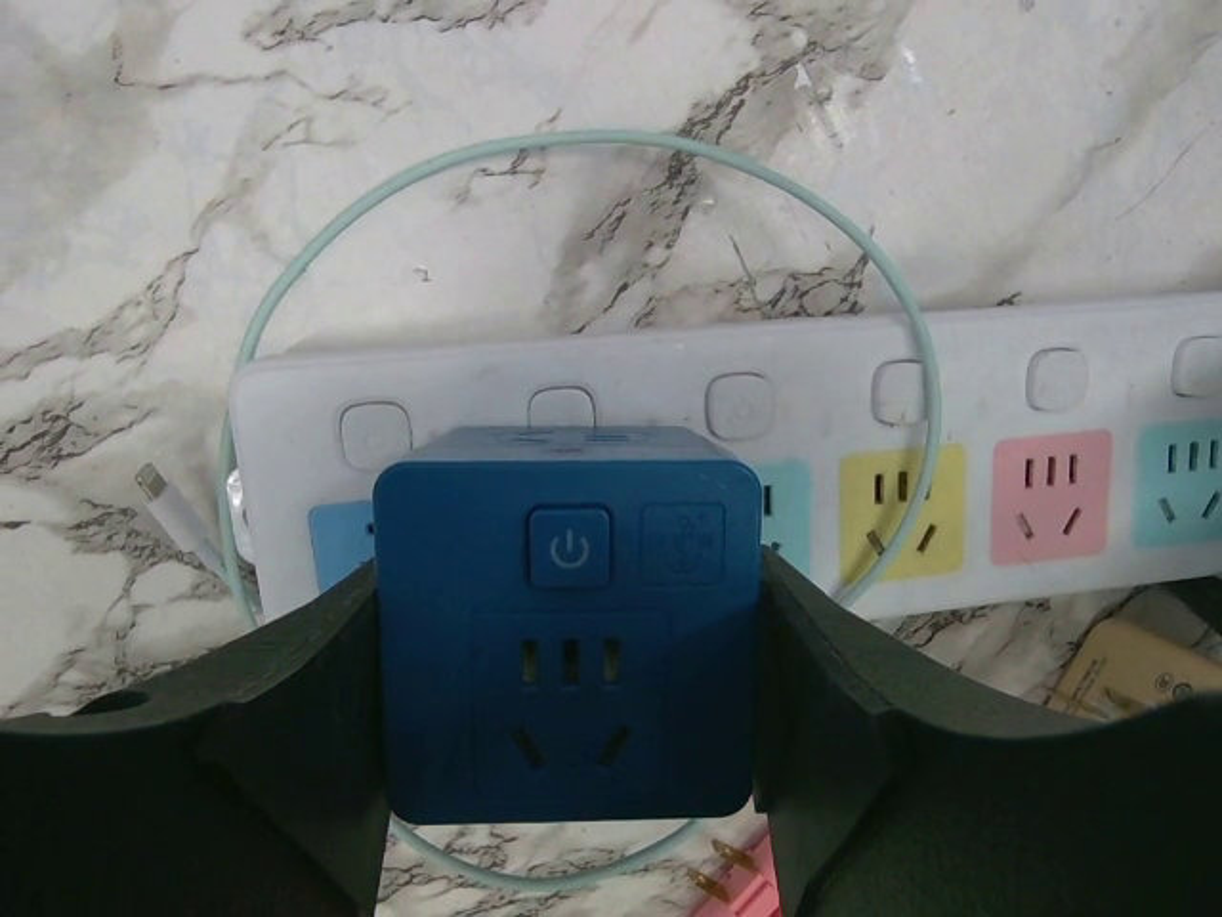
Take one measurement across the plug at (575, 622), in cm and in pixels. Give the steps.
True size ≈ 5.8 cm
Opposite edges: (381, 627), (757, 619)
Size in the image = sqrt((757 - 381)^2 + (627 - 619)^2) = 376 px
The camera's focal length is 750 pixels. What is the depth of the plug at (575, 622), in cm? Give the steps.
Distance from the camera = focal length * true size / size in the image = 750 * 5.8 / 376 = 11.6 cm
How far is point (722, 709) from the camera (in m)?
0.118
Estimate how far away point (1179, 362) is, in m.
0.193
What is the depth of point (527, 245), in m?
0.194
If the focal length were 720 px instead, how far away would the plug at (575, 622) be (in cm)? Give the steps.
Distance from the camera = focal length * true size / size in the image = 720 * 5.8 / 376 = 11.1 cm
